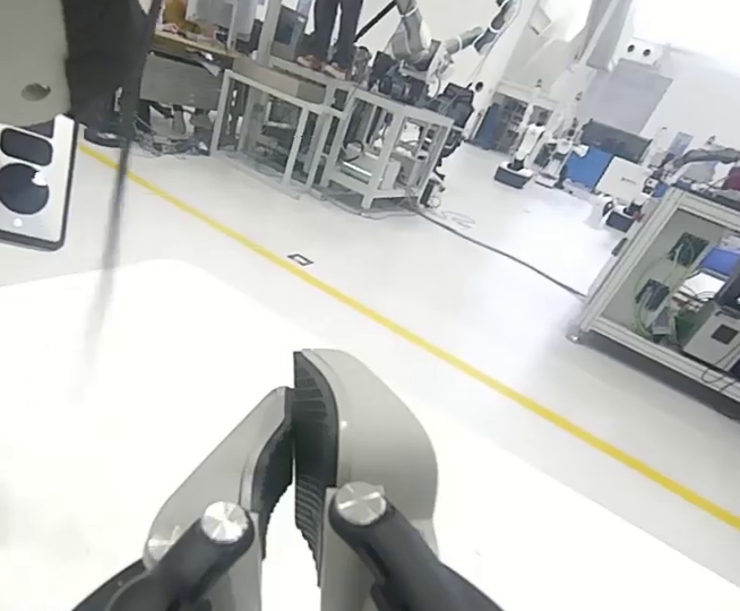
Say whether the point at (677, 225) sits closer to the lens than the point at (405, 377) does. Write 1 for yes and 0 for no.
0
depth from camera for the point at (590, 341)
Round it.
334 cm
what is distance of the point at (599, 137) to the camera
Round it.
660 cm
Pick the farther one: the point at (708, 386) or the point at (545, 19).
the point at (545, 19)
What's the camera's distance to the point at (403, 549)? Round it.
8 cm
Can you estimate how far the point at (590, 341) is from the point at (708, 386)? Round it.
63 cm
